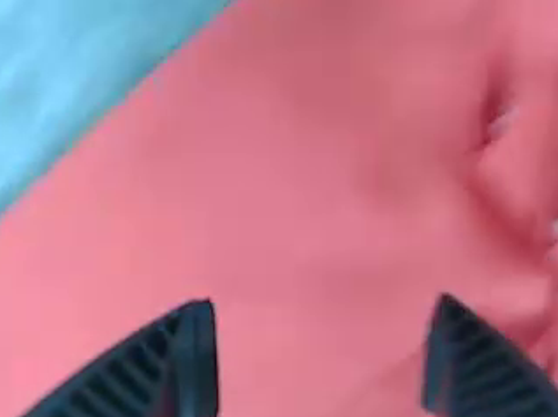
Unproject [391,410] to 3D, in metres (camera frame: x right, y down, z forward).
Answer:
(0.030, 0.054, 0.216)

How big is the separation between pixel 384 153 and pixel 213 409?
0.288 feet

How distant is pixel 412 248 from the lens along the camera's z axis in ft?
0.654

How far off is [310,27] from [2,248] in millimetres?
95

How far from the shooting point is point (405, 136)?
192 millimetres

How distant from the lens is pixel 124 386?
110 mm

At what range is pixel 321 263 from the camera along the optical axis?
20.0cm

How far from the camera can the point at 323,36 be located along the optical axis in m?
0.186

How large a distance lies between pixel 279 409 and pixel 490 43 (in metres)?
0.109

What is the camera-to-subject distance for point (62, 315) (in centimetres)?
20.5

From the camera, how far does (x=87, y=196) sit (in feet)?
0.642

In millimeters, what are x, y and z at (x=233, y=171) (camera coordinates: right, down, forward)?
(-11, -9, 193)

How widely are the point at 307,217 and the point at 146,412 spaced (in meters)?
0.099

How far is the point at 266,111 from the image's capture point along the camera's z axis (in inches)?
7.46
